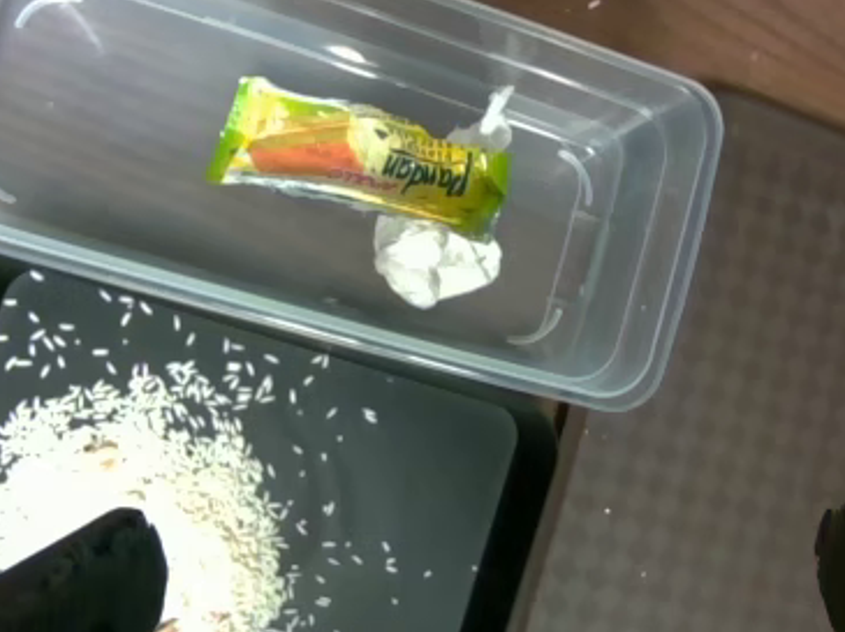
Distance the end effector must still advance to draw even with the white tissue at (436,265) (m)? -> 0.241m from the fingertips.
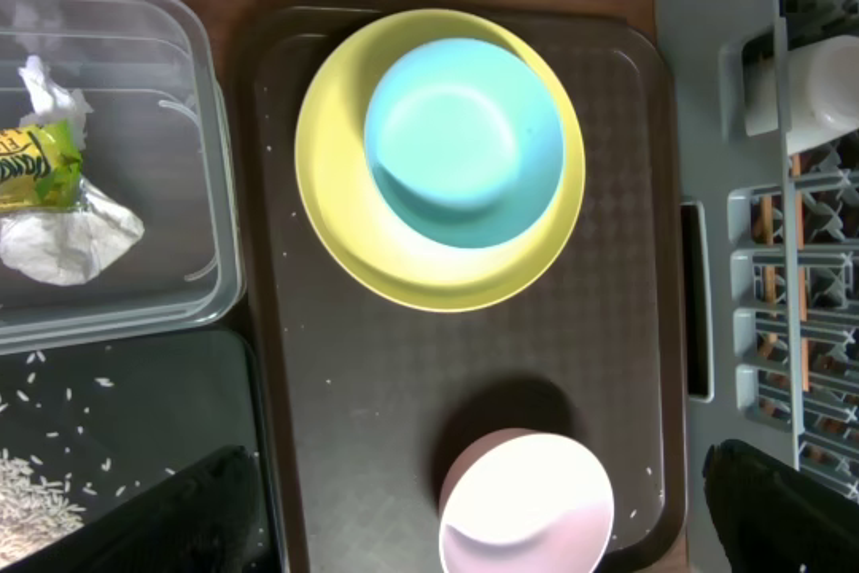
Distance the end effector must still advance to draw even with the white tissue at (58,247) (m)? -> 0.163m from the fingertips.
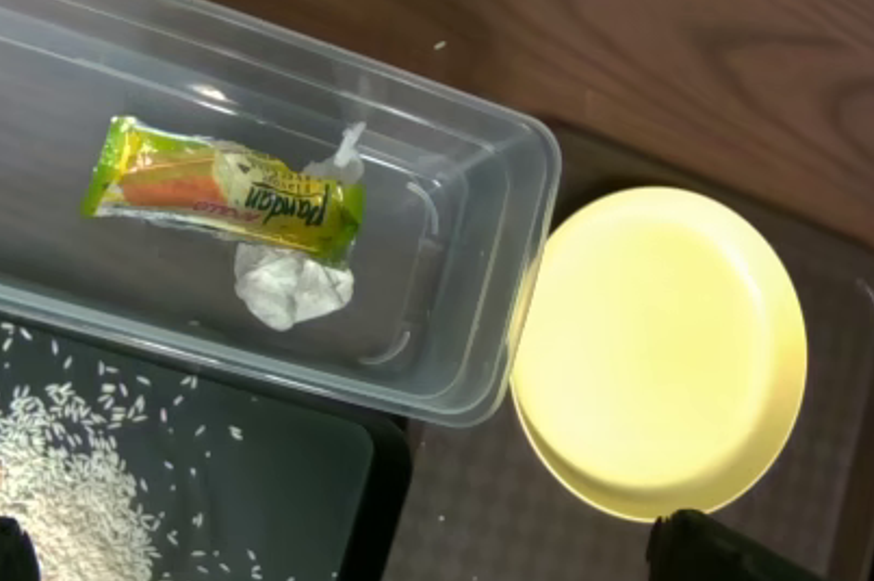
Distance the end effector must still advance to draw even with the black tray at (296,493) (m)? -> 0.220m from the fingertips.
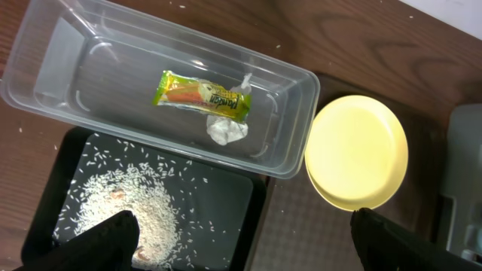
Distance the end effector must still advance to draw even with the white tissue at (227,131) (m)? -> 0.241m from the fingertips.
